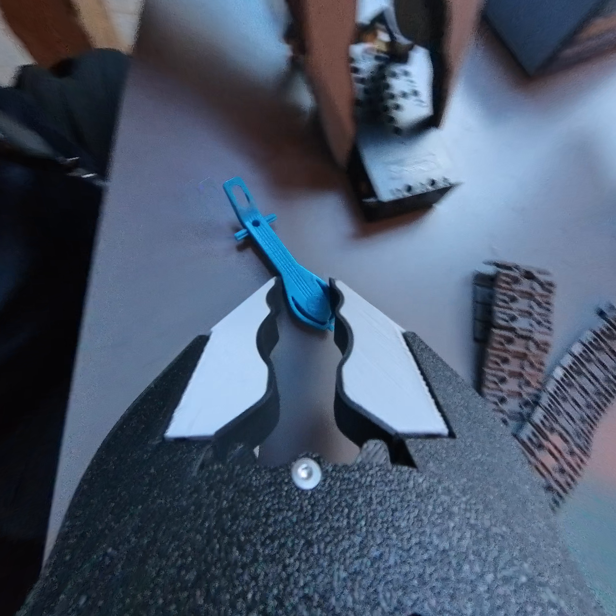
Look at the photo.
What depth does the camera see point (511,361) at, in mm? 152 millimetres
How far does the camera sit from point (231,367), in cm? 8.1 centimetres
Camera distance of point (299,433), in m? 0.139 metres
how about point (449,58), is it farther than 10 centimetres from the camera yep
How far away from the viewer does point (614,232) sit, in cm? 19.9 centimetres
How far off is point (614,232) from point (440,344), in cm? 17.8 centimetres
